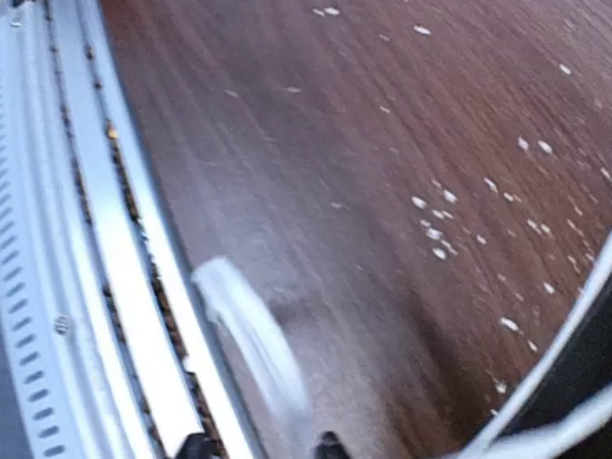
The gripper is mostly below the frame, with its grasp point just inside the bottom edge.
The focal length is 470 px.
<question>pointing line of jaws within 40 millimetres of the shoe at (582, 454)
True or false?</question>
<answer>false</answer>
